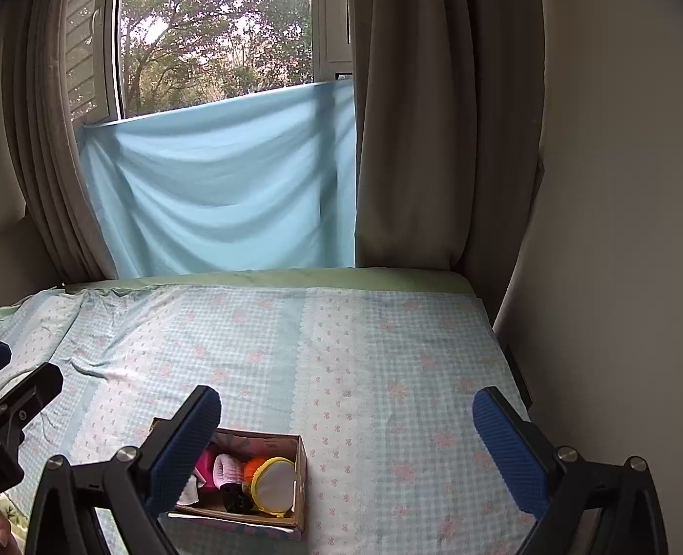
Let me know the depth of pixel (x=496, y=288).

about 98.6 centimeters

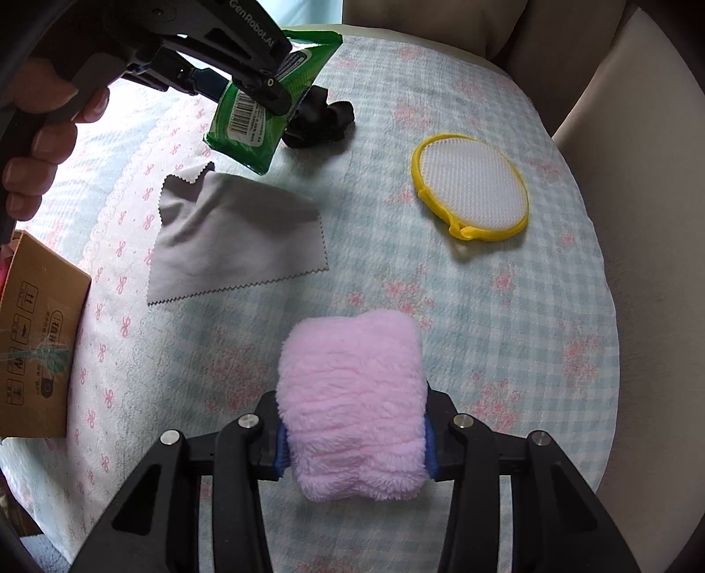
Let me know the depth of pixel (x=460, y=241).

about 19.0 centimeters

